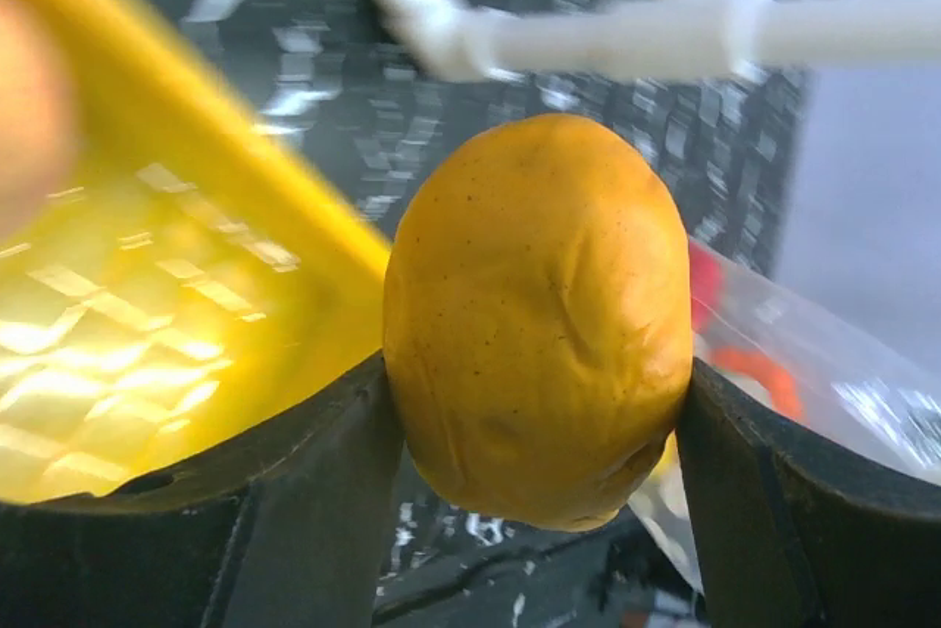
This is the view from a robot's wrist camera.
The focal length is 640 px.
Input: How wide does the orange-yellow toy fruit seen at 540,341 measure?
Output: Probably around 5.5 cm.
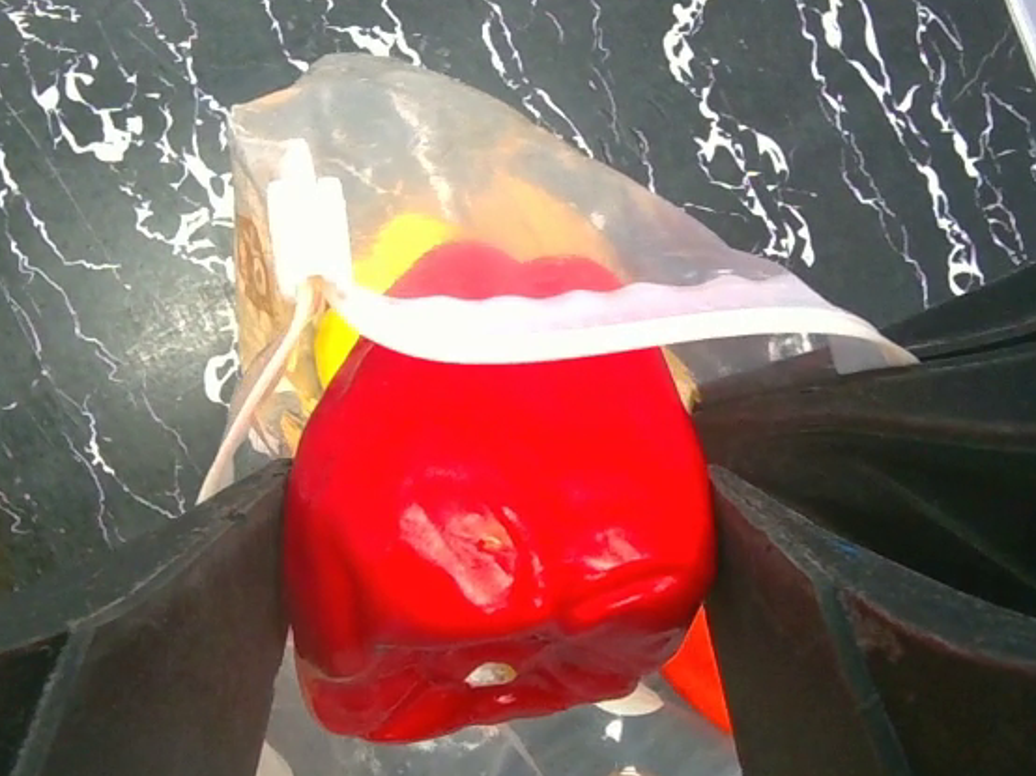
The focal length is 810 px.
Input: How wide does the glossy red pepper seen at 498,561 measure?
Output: Probably around 6.5 cm.
